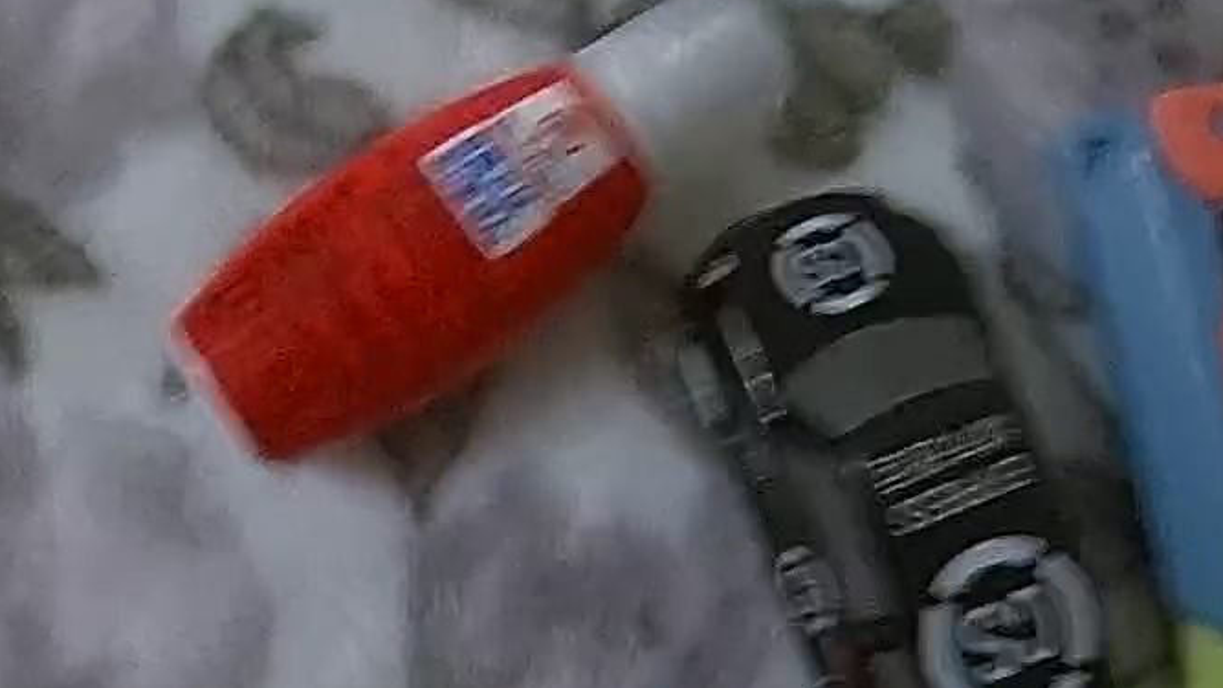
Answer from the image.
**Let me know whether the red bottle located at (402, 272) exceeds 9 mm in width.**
Yes

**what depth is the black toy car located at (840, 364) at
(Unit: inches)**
It's about 4.0 in away.

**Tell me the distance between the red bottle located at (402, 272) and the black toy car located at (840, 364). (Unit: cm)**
Roughly 4.1 cm.

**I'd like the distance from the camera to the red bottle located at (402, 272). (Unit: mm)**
It's 101 mm away.

